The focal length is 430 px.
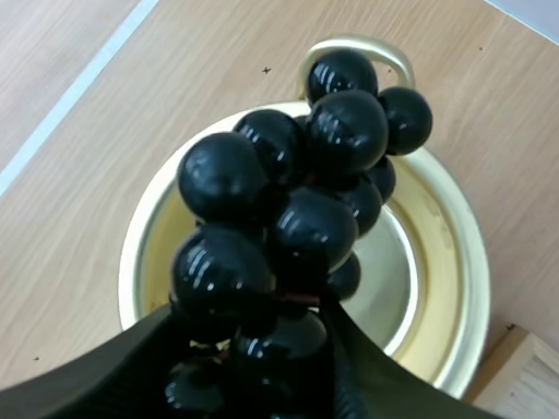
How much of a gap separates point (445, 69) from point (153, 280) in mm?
210

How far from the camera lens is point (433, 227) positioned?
0.588 feet

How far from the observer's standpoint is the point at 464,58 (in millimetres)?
255

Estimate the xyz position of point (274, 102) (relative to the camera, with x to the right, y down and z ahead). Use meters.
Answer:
(-0.003, -0.070, 0.277)

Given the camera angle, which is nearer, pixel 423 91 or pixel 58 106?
pixel 423 91

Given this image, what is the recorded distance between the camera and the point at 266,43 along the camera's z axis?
284 millimetres

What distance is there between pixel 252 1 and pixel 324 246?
0.245 metres

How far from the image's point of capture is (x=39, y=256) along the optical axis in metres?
0.296

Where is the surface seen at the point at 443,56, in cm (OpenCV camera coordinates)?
(10.2, -9.6, 25.8)

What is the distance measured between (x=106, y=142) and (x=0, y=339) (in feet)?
0.494

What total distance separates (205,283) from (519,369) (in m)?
0.189

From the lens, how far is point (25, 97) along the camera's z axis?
31.7 centimetres

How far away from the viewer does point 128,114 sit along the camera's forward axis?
0.298m

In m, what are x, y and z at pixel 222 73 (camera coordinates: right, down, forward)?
(-0.038, -0.092, 0.287)

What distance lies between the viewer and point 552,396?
0.214 m

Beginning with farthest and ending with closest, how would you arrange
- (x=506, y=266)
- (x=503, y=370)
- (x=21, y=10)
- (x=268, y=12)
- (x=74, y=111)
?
(x=21, y=10) → (x=74, y=111) → (x=268, y=12) → (x=506, y=266) → (x=503, y=370)

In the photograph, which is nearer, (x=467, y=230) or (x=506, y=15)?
(x=467, y=230)

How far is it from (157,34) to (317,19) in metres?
0.113

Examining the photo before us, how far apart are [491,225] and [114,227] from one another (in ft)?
0.781

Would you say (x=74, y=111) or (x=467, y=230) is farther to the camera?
(x=74, y=111)

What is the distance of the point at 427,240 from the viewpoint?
182 mm

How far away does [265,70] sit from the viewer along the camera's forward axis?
28.2 centimetres

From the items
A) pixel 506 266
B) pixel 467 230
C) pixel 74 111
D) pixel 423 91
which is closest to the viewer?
pixel 467 230
